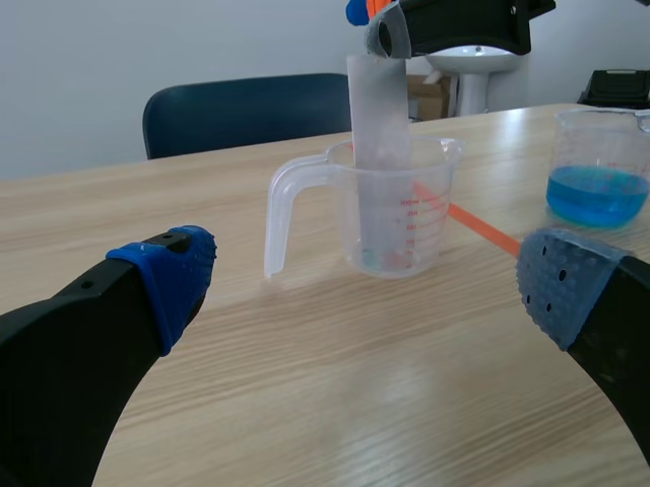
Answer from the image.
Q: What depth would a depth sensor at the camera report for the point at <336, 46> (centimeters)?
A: About 164.8 cm.
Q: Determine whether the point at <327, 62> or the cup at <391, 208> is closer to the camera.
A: The cup at <391, 208>.
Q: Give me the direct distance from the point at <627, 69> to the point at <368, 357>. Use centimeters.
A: About 266.8 cm.
